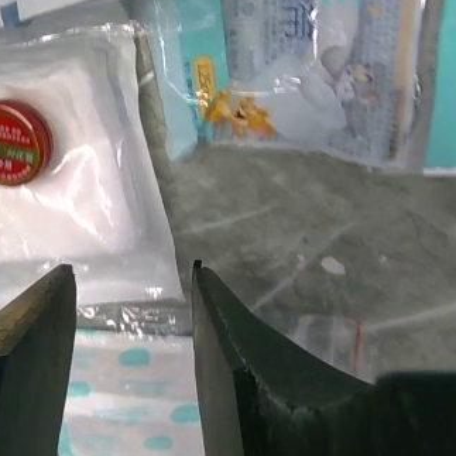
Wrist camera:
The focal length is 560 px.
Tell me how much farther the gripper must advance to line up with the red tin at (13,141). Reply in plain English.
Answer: About 3.5 cm.
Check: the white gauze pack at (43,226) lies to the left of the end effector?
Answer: yes
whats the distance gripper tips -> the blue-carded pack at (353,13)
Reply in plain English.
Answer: Roughly 8.8 cm.
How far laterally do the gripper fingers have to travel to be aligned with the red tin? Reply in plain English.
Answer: Estimate: 3.5 cm left.
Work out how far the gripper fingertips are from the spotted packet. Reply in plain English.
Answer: approx 9.3 cm
